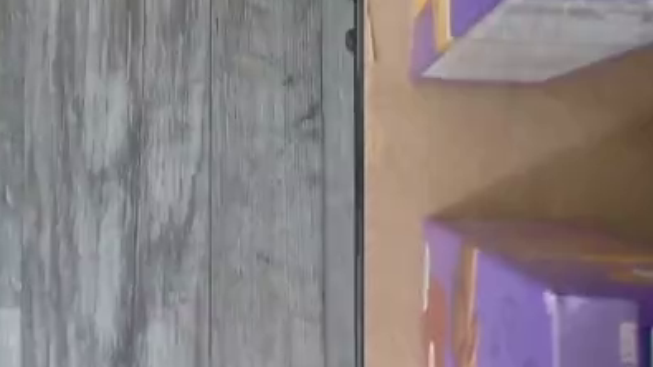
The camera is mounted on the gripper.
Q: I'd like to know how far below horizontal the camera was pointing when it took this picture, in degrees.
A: 86
